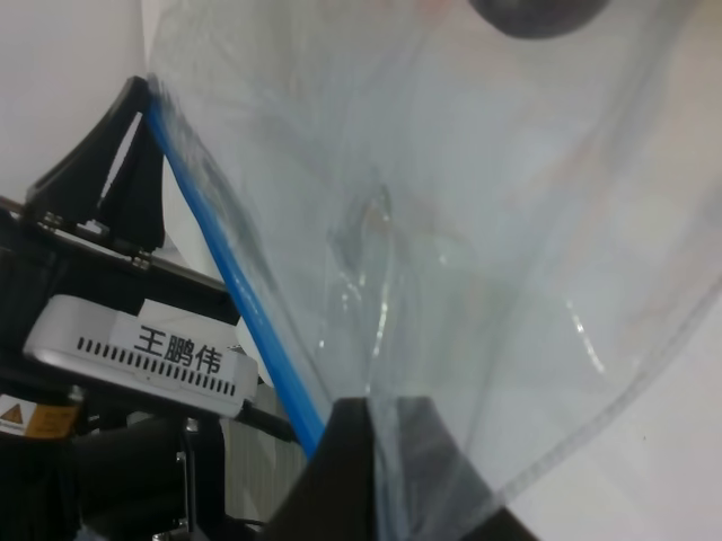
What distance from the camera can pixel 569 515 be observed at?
245mm

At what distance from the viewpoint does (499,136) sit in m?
0.256

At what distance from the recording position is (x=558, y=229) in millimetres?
238

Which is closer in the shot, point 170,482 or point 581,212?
point 581,212

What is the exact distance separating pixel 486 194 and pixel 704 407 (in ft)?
0.360

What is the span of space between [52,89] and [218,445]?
0.495 meters

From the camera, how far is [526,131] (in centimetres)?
24.4

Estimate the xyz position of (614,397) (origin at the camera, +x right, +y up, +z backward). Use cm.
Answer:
(8.3, -4.0, -22.3)

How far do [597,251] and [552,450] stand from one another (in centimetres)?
7.5

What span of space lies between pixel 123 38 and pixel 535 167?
0.712m

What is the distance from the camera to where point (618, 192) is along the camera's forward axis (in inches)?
8.54

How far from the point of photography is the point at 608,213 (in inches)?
8.68

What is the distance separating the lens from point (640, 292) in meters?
0.215

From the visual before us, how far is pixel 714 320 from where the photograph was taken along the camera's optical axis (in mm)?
192

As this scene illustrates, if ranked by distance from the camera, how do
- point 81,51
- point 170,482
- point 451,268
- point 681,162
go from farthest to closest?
point 81,51 → point 170,482 → point 451,268 → point 681,162

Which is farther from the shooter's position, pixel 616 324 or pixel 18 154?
pixel 18 154

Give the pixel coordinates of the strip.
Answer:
[227, 263]

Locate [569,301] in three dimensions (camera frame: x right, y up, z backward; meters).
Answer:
(0.073, -0.009, -0.237)
